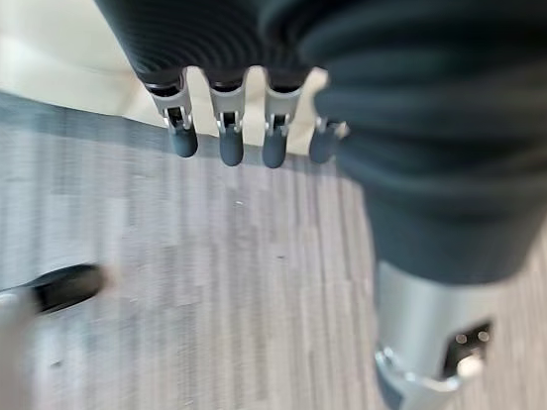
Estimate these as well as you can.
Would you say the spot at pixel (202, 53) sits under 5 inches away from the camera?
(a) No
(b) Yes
b
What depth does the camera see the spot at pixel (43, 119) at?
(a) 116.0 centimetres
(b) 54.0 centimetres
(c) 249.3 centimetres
b
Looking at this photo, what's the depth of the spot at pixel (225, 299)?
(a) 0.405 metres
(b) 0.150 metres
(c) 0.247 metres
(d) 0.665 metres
d
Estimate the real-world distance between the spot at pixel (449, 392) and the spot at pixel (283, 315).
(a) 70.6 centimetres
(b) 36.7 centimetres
a
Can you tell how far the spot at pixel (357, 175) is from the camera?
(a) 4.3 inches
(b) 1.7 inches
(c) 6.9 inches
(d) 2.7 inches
d
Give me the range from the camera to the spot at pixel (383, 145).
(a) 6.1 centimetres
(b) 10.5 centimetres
a
